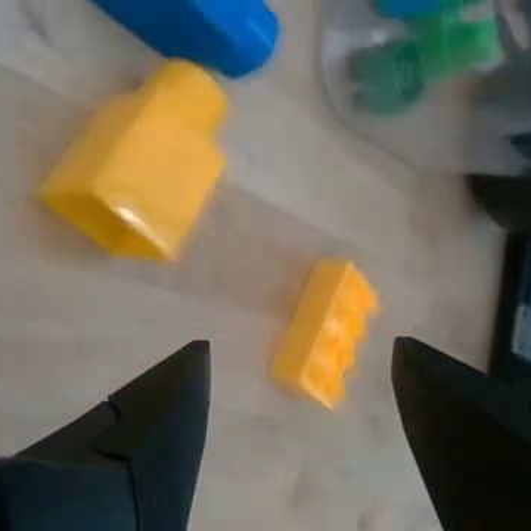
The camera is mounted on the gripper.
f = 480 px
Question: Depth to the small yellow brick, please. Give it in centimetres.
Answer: 21.5 cm.

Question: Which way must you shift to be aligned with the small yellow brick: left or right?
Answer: Right.

